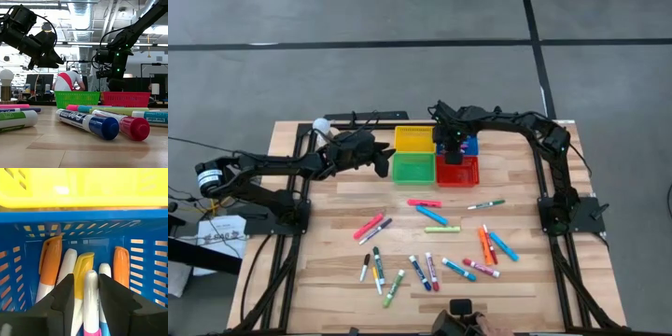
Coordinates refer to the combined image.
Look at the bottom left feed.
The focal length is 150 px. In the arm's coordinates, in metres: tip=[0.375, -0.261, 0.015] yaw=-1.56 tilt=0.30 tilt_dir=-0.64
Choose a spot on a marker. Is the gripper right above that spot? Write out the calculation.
Marker: pixel (90, 303)
Where the gripper would land: (86, 278)
Error right in the image: about 0.003 m
Error up in the image: about -0.017 m
Image right, in the arm's axes = (cos(yaw), sin(yaw)) = (cos(-1.56), sin(-1.56)) = (0.011, -1.000)
Image up, in the arm's axes = (-sin(yaw), cos(yaw)) = (1.000, 0.011)
Move = error right * image right + error up * image up = 0.003 * (0.011, -1.000) + (-0.017) * (1.000, 0.011) = (-0.017, -0.003) m
Goal = tip + move = (0.375, -0.261) + (-0.017, -0.003) = (0.358, -0.264) m
Length of the move = sqrt((-0.017)^2 + (-0.003)^2) = 0.017 m
Lined up (within 0.02 m)? 0.017 < 0.02, so yes
